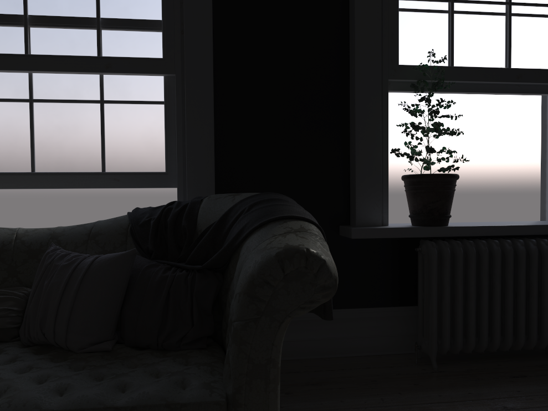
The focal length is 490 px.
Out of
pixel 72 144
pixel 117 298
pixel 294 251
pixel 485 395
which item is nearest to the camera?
pixel 294 251

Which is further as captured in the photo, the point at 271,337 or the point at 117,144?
the point at 117,144

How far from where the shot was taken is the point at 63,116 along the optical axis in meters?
3.14

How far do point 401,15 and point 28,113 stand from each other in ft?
8.28

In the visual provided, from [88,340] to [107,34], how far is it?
76.9 inches

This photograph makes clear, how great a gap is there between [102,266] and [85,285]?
11 centimetres

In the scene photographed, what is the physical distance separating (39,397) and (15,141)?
197 cm

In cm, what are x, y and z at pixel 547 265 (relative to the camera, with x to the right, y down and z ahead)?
(179, 39, 320)

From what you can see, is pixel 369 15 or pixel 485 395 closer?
pixel 485 395

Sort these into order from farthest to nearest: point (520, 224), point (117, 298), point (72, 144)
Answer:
point (520, 224) → point (72, 144) → point (117, 298)

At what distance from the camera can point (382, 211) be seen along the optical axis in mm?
3349

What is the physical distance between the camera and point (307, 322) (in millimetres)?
3369

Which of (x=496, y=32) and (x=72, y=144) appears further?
(x=496, y=32)

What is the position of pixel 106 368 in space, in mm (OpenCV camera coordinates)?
(-651, 633, 1903)

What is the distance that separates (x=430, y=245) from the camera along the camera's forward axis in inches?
124

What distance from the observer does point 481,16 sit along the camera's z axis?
3433mm

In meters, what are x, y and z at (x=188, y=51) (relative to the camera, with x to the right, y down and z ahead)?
(-0.54, -0.97, 3.12)

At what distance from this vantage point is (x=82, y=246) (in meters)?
2.55

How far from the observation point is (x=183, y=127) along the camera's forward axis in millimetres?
3174

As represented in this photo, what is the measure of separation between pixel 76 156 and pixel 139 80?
63 cm

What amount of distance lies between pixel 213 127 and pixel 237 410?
193cm

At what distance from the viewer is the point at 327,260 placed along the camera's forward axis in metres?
1.70

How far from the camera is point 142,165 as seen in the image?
126 inches
